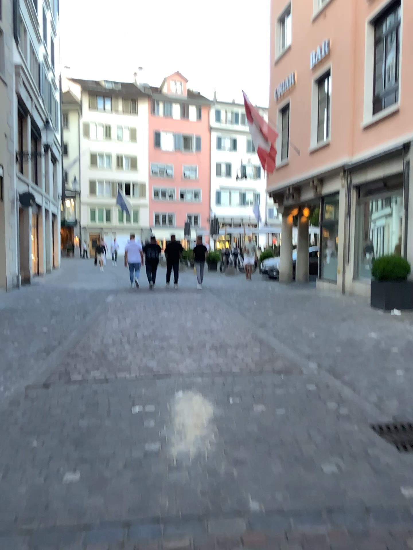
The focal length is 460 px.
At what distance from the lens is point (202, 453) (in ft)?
9.01

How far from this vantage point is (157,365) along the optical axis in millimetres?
4285

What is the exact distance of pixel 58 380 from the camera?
3.95m

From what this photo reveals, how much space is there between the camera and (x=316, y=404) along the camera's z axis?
3.50m

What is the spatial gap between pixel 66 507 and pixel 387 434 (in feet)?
6.56

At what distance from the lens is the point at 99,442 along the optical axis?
2.87 m

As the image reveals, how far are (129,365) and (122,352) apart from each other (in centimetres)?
38

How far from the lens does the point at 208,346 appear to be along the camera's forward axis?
4.87 m

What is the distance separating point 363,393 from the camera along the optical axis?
364 centimetres

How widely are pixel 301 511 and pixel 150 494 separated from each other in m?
0.73

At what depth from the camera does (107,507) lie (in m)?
2.17

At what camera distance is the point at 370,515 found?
6.67 feet

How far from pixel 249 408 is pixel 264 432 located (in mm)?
308

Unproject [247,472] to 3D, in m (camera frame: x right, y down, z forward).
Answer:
(0.23, 1.13, 2.52)

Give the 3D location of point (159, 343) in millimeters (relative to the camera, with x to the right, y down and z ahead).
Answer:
(-502, 810, 4934)

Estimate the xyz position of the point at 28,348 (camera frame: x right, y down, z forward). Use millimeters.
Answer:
(-1885, 840, 4840)

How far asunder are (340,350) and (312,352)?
0.31 metres

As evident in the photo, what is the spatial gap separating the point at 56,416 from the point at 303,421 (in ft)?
5.74
